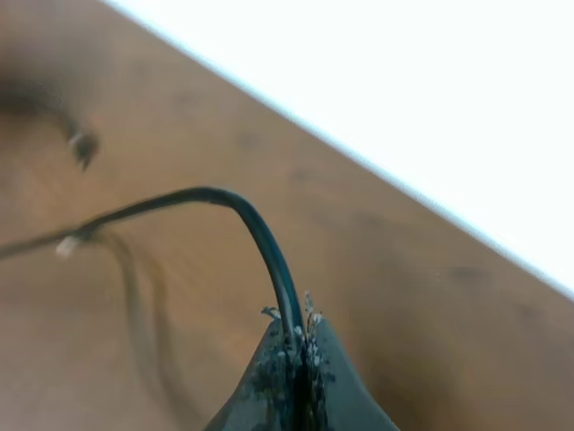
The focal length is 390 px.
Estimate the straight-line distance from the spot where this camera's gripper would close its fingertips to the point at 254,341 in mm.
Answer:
272

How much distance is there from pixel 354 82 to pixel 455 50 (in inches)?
5.27

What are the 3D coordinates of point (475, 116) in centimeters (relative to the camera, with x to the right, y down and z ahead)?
(22.5, -11.8, 45.7)

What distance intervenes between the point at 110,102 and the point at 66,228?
18.8 cm

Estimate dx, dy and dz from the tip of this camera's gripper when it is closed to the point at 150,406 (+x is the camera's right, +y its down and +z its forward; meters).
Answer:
(-0.108, 0.115, 0.208)

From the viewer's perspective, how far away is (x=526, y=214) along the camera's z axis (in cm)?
49.1

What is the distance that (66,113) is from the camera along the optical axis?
17.81 inches

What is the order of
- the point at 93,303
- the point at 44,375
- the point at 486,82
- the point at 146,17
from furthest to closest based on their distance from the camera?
the point at 146,17, the point at 486,82, the point at 93,303, the point at 44,375

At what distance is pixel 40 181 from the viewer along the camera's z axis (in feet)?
1.287

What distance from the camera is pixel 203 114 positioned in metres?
0.512

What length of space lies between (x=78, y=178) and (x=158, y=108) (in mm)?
144

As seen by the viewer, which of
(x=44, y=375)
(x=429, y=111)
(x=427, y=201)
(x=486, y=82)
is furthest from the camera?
(x=427, y=201)

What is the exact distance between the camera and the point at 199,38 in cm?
61.0

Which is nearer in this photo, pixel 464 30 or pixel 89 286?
pixel 89 286

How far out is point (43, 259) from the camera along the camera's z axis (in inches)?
13.68

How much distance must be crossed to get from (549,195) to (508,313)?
5.91 inches

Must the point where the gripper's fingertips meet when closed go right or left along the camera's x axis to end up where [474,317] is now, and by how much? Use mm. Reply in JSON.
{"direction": "right", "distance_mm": 210}

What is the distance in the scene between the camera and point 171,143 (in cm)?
46.8

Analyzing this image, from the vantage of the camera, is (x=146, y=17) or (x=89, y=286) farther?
(x=146, y=17)

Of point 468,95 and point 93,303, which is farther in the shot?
point 468,95

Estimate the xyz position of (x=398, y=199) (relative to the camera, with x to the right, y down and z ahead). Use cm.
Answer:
(14.8, -2.1, 51.3)

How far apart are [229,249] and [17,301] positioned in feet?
0.611

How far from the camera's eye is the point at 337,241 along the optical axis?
0.447 meters

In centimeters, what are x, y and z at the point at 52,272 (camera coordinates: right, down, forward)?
(-20.8, 5.0, 34.3)

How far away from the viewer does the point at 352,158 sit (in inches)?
21.13

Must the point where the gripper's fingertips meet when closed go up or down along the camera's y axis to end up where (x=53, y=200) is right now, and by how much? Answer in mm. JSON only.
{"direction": "up", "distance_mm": 49}

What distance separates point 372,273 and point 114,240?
271mm
